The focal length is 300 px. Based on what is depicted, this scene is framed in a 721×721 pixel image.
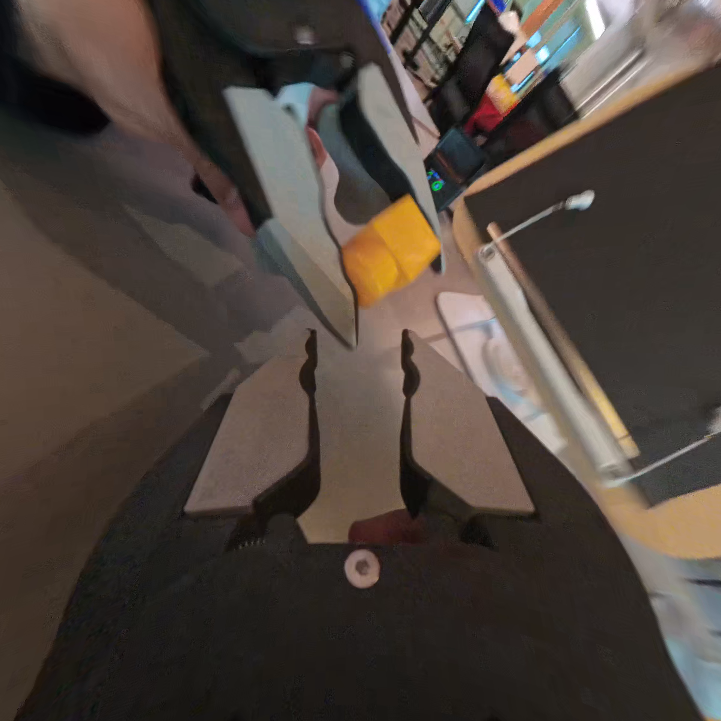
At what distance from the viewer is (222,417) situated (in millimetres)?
84

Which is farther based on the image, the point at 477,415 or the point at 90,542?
the point at 90,542

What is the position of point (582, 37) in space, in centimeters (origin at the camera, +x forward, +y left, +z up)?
(487.3, -357.8, 519.9)

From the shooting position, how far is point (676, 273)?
23.1 centimetres

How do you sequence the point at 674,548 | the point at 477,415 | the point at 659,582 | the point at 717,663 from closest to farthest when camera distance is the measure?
1. the point at 477,415
2. the point at 674,548
3. the point at 717,663
4. the point at 659,582

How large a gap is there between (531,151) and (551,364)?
19.5 centimetres

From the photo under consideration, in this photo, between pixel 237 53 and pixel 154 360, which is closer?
pixel 237 53

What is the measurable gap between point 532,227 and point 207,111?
262mm

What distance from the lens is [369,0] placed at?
615mm

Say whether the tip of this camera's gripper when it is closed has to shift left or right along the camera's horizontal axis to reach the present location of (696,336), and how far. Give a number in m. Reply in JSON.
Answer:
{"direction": "right", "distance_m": 0.249}

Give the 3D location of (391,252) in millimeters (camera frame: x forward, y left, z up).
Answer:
(137, -14, 49)

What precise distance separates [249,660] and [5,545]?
12.5cm

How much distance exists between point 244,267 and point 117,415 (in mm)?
122

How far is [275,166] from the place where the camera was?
10.9 cm

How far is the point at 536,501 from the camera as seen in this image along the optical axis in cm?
6.4

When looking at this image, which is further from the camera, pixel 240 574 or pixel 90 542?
pixel 90 542

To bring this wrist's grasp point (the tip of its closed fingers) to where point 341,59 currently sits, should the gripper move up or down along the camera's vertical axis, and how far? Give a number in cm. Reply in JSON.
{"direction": "up", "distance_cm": 11.1}

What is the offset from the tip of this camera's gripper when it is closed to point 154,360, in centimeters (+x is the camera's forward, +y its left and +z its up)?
(0.1, 10.4, -1.4)

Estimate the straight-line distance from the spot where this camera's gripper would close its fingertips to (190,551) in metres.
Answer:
0.113

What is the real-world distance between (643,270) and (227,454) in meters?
0.316

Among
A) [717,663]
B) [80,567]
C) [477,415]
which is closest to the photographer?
[477,415]

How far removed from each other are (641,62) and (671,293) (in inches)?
317.01

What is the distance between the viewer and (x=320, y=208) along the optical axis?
12.2cm

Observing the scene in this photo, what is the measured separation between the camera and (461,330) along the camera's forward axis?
14.37 inches

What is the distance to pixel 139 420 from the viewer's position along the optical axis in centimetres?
13.9

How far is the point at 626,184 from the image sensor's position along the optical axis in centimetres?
24.6

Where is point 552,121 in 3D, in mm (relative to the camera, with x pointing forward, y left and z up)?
(1230, -781, 970)
